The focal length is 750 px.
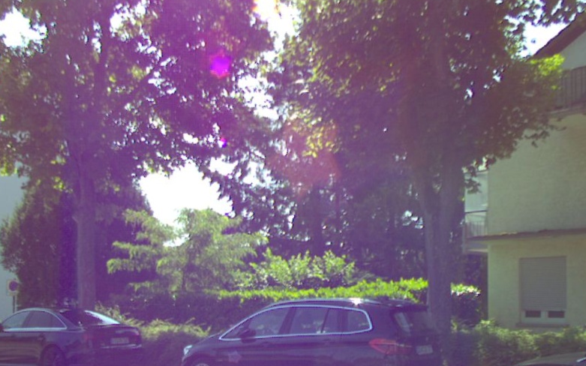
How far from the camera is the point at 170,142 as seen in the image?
777 inches

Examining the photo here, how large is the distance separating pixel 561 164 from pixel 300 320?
11202 mm

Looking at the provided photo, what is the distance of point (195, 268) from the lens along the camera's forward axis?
21.3 m

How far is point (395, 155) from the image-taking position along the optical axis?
13196 mm

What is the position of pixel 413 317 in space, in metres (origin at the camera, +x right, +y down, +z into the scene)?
(1.82, 1.99, 11.41)

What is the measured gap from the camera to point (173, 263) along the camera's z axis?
70.3 feet

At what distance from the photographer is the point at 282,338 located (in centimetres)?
1132

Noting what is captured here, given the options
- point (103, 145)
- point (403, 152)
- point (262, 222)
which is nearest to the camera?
point (403, 152)

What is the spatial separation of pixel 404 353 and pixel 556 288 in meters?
10.8

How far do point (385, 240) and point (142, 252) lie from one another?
16.6 m

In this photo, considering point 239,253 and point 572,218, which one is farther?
point 239,253

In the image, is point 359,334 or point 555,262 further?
point 555,262

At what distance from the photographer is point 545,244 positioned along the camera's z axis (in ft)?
65.7

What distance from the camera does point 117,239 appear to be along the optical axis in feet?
83.7

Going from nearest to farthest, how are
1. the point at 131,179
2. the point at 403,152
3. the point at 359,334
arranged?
the point at 359,334 → the point at 403,152 → the point at 131,179

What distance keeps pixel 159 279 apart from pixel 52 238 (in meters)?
4.02

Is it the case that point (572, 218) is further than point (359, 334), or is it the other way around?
point (572, 218)

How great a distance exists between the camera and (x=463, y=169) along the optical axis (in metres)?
13.1

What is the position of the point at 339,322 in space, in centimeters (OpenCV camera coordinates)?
(66, 195, 1073)

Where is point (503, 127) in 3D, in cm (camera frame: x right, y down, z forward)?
(335, -84, 1268)

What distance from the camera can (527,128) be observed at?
11892mm

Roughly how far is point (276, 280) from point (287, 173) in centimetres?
1262

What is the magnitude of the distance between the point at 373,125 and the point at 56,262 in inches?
592
